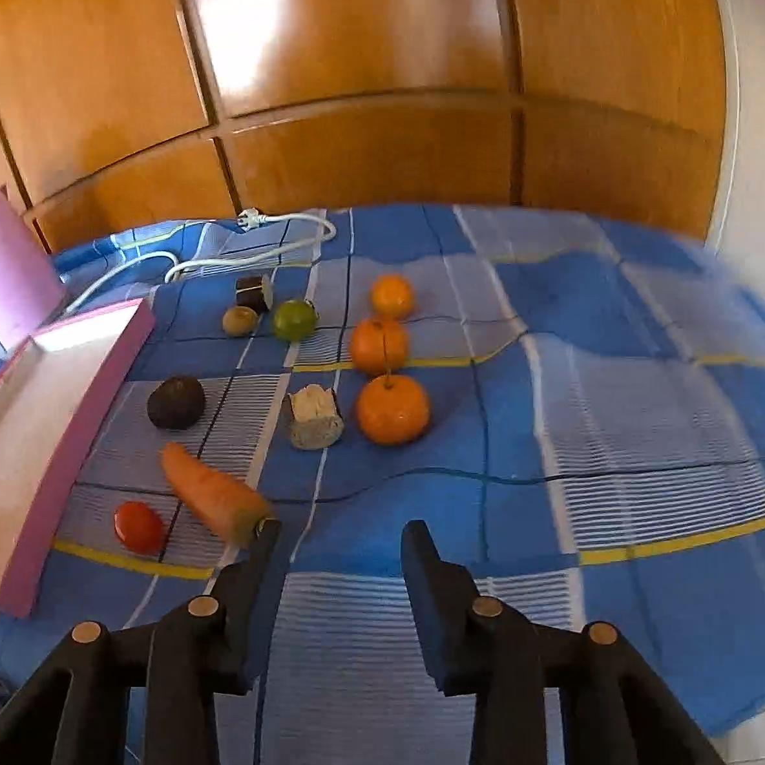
<question>Tell me the width of the green fruit seen at [296, 316] in the real world.</question>
<answer>Somewhere near 3.3 centimetres.</answer>
<question>Is the green fruit seen at [296, 316] nearer to the camera than the carrot, or the other way round?</question>
<answer>The carrot, by the look of it.</answer>
<question>How far is the carrot seen at [224, 503] located from the dark round fruit seen at [178, 400]?</question>
<answer>Roughly 9.9 centimetres in a straight line.</answer>
<question>what depth is the dark round fruit seen at [178, 400] at</question>
<answer>Estimated at 24.4 centimetres.</answer>
